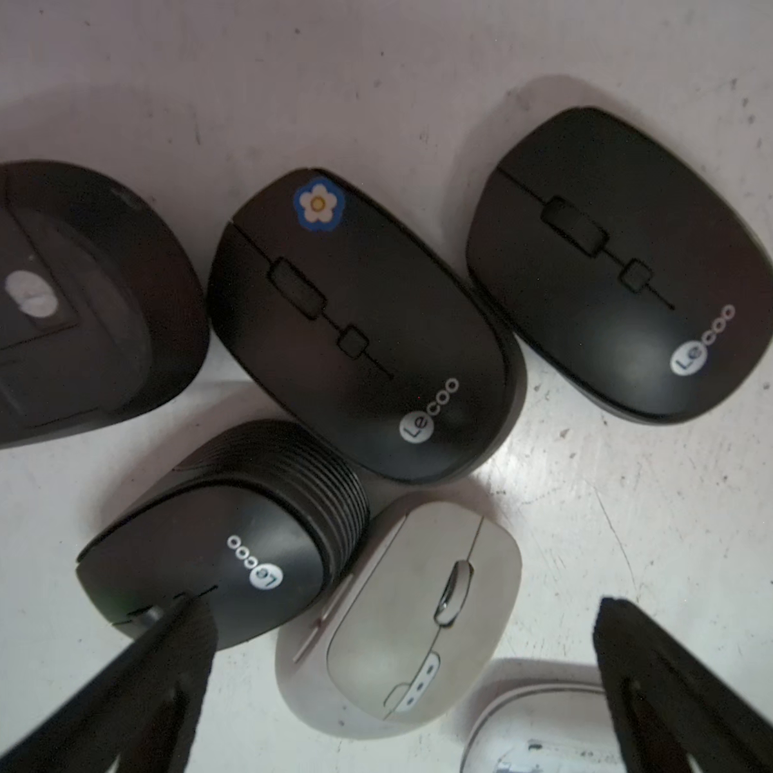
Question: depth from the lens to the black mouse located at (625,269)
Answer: approx. 11.2 cm

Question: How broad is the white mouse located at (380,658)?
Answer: approx. 5.5 cm

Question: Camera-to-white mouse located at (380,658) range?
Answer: approx. 13.3 cm

